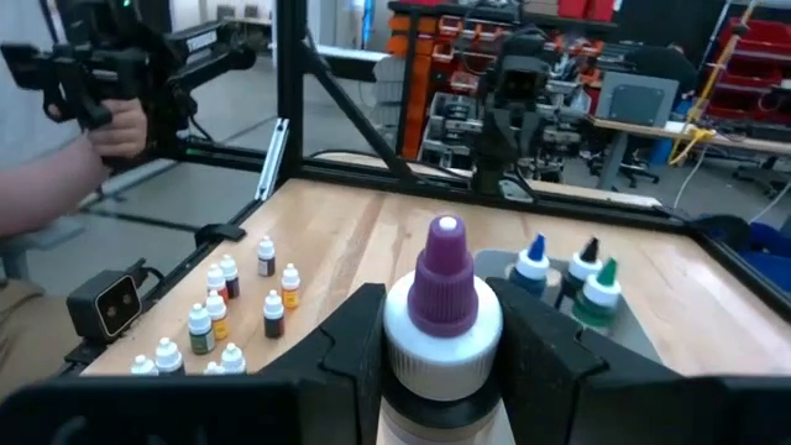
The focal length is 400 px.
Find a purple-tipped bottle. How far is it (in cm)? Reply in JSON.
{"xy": [441, 297], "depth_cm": 7.9}
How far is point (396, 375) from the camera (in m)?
0.089
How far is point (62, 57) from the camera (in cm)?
52.7
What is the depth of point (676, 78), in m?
2.019
